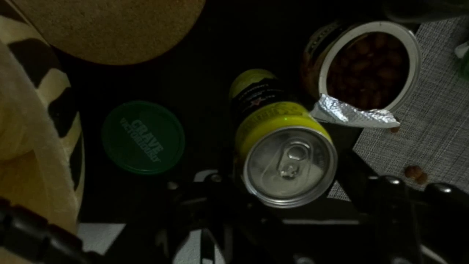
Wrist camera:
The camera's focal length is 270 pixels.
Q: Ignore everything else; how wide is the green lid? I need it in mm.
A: About 88 mm.
